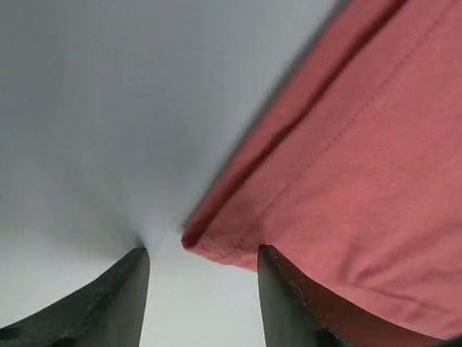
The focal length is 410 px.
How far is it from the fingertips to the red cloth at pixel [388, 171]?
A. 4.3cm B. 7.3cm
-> B.
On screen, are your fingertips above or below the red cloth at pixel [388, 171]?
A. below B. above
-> A.
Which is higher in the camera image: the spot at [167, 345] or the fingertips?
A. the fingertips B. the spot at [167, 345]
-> A.
